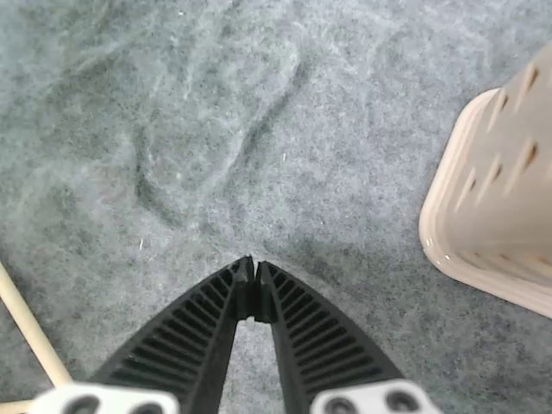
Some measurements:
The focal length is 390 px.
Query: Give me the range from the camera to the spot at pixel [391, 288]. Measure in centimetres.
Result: Roughly 14.1 cm
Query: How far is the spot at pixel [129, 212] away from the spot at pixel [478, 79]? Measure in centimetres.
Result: Roughly 14.0 cm
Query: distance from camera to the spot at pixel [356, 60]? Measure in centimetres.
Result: Roughly 15.1 cm
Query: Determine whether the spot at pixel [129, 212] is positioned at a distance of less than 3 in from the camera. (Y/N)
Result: N
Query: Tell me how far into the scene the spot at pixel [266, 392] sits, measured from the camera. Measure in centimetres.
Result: Roughly 14.0 cm
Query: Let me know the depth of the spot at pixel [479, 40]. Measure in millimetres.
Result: Roughly 146 mm
